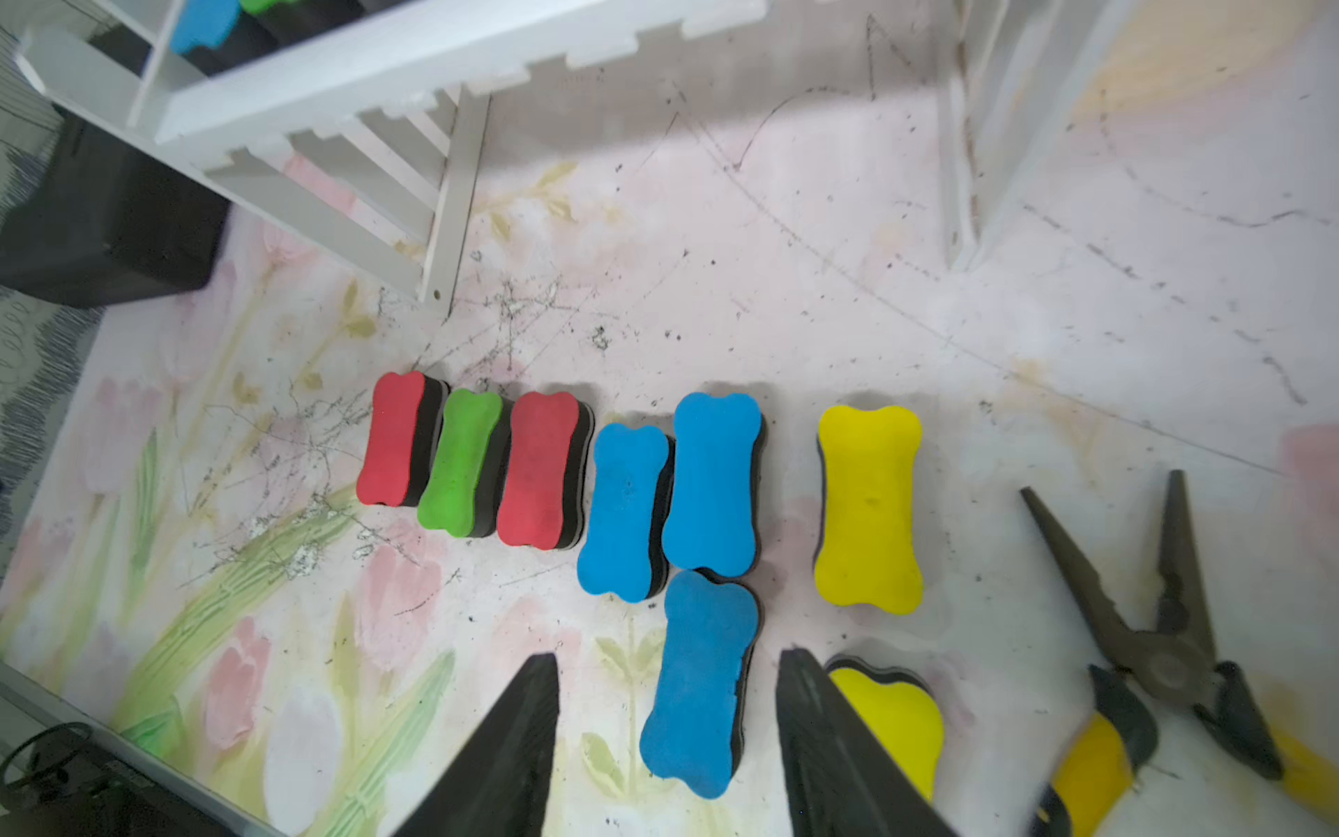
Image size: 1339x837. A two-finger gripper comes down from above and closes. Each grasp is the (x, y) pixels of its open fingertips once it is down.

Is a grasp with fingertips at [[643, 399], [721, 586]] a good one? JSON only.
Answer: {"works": false, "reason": "finger_hits_object"}

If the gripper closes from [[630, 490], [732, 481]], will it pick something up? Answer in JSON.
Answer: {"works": false, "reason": "too_narrow"}

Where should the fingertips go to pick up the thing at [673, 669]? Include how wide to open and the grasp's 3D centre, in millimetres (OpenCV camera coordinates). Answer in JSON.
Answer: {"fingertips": [[580, 591], [775, 611]], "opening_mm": 90, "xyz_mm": [4, 79, 206]}

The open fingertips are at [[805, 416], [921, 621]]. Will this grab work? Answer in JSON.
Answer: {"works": true}

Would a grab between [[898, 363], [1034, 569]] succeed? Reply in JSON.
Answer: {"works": false, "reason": "slips"}

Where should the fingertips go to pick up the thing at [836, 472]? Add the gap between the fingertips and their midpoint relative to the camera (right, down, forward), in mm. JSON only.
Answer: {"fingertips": [[797, 499], [939, 513]], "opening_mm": 53, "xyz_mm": [82, 36, 189]}

